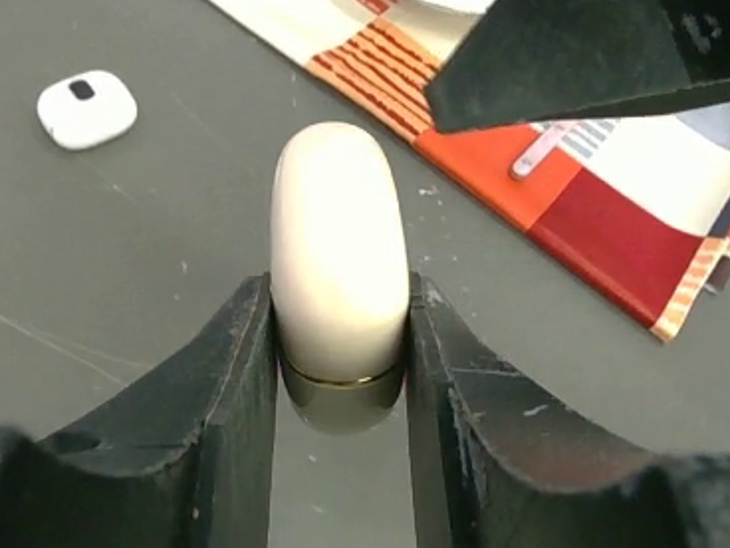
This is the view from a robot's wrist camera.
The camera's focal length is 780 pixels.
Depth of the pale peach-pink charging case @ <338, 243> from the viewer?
approximately 11.9 centimeters

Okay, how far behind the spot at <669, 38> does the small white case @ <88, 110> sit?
approximately 25.3 centimeters

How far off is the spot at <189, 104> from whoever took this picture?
approximately 48.7 centimeters

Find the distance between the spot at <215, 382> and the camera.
approximately 9.5 centimeters

